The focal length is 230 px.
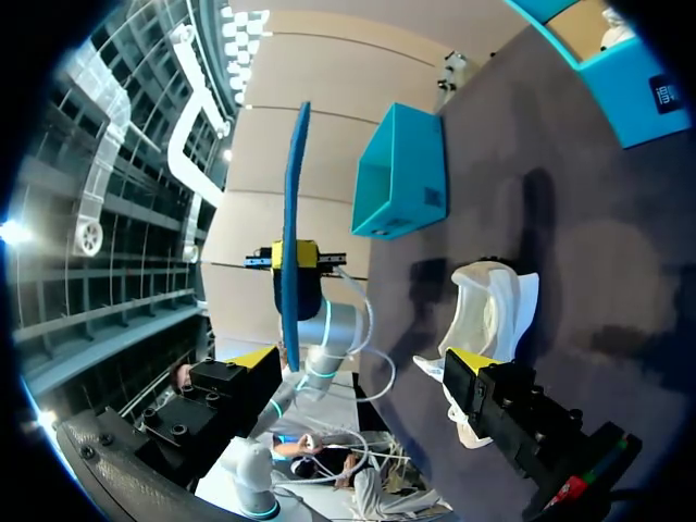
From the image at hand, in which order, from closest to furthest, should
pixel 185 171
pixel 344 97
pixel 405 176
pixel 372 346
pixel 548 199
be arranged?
pixel 548 199, pixel 405 176, pixel 372 346, pixel 344 97, pixel 185 171

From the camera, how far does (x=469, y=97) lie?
385mm

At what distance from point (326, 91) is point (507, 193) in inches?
77.53

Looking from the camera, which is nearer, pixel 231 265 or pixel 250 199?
pixel 231 265

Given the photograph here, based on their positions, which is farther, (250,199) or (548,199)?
(250,199)

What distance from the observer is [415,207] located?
470 millimetres

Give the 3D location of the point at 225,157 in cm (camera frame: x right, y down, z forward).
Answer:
(-388.7, -312.3, 507.8)

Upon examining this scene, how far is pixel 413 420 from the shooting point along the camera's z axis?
499 mm

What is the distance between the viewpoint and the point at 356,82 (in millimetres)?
1548

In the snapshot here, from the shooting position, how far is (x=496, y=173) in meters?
0.34

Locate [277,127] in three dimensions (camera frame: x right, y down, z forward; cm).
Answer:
(-74.6, -122.2, 163.3)

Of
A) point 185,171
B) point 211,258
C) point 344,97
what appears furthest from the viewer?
point 185,171

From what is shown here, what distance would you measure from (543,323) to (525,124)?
1.028ft

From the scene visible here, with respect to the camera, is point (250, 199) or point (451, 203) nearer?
point (451, 203)

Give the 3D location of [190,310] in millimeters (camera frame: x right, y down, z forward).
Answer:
(-5137, 1277, 5336)

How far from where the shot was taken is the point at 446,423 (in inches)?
14.83

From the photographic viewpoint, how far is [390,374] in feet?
2.25

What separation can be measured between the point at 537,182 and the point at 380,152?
58.7 centimetres

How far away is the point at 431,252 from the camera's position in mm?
545

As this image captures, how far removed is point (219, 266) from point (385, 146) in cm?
148.4

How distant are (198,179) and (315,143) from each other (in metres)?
4.49

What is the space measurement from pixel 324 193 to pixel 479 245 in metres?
1.78

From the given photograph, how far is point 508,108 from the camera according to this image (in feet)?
0.92
